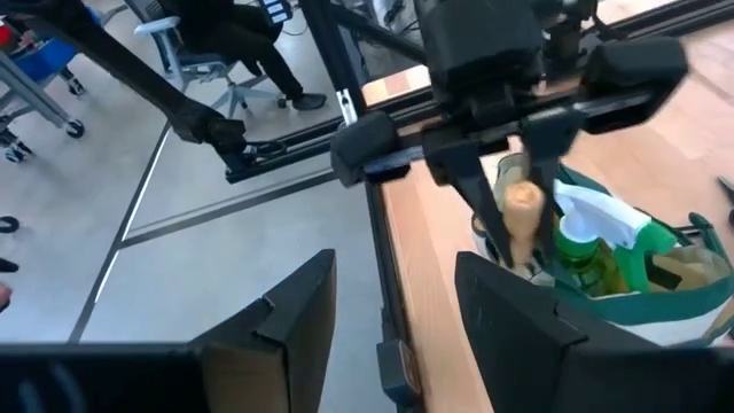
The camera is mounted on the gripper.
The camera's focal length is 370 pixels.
(1) Which has more distance from the camera: point (110, 91) or the green sprayer @ (583, 255)?
Solution: Point (110, 91) sits farther back.
(2) depth check: point (171, 324) vs point (381, 152), which is farther
Solution: That would be point (171, 324).
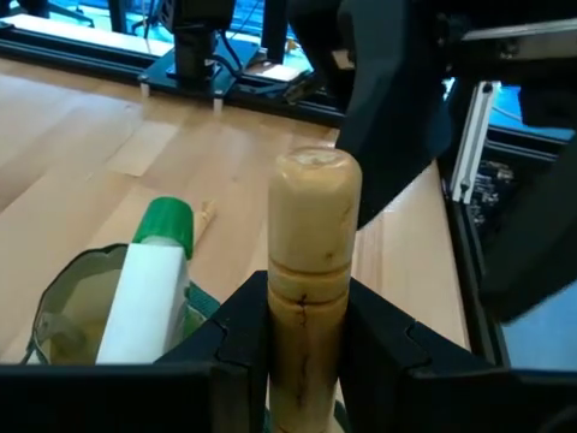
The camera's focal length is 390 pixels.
(3) Which has more distance from the camera: point (468, 124) or point (272, 322)?
Solution: Point (468, 124) sits farther back.
(4) depth check: point (447, 23) vs point (357, 313), which is farther
Solution: That would be point (447, 23).
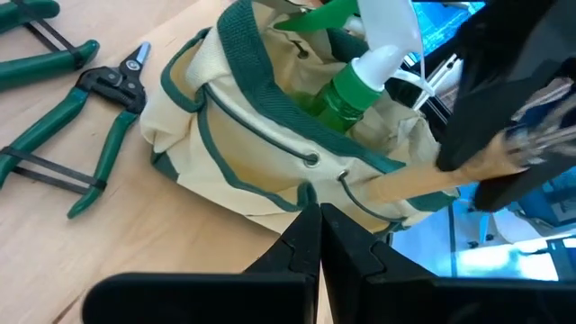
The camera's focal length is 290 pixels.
(5) Which has more distance from the camera: point (82, 56) or the green sprayer @ (346, 90)?
Solution: Point (82, 56) sits farther back.
(6) depth check: point (548, 79) vs point (549, 208), which is farther
Solution: That would be point (549, 208).
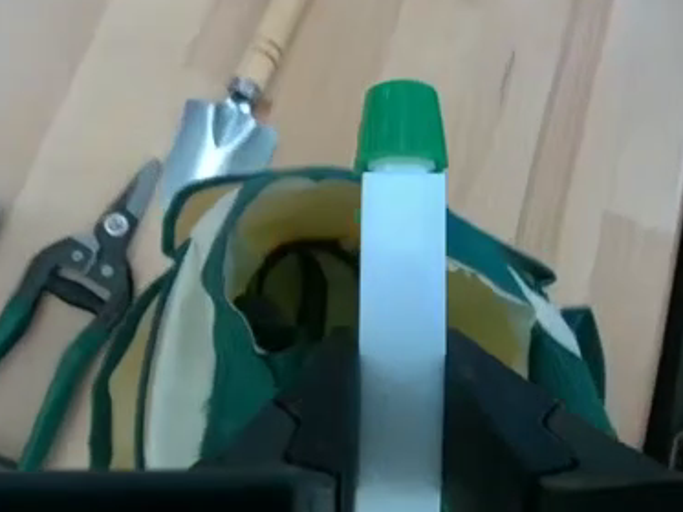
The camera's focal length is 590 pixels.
(7) Which has more distance from the camera: point (497, 216) or the green cap @ (400, 127)?
Solution: Point (497, 216) sits farther back.
(8) depth check: point (158, 123) vs the white bottle @ (403, 375), which is farther
Solution: That would be point (158, 123).
